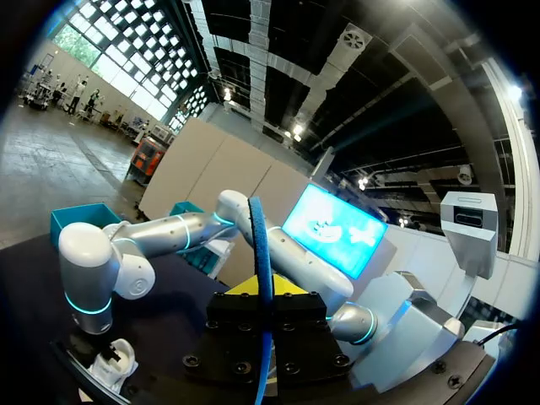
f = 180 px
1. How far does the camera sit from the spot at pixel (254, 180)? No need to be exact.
roughly 2.2 metres
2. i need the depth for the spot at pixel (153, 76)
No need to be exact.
roughly 4.8 metres
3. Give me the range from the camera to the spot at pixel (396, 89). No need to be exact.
roughly 2.4 metres
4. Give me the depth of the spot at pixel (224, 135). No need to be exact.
roughly 2.3 metres
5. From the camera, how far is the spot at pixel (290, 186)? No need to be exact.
roughly 2.2 metres
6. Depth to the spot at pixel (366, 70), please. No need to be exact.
roughly 2.6 metres
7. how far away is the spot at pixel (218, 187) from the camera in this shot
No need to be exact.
roughly 2.3 metres
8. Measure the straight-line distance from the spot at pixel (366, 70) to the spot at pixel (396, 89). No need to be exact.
roughly 0.8 metres
